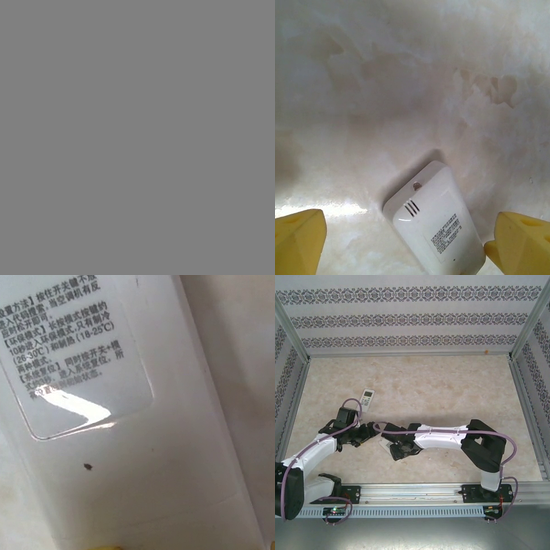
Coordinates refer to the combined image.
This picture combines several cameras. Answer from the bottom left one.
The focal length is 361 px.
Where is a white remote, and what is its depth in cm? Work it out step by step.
Position in the image: (144, 465)
Edges: (13, 436), (201, 348)
Size in pixels = sqrt((201 - 13)**2 + (436 - 348)**2) = 208 px
True size ~ 4.9 cm
Distance = focal length * true size / size in pixels = 361 * 4.9 / 208 = 8.5 cm
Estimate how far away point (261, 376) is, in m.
0.092
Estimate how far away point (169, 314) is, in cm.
7.6
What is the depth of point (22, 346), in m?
0.080
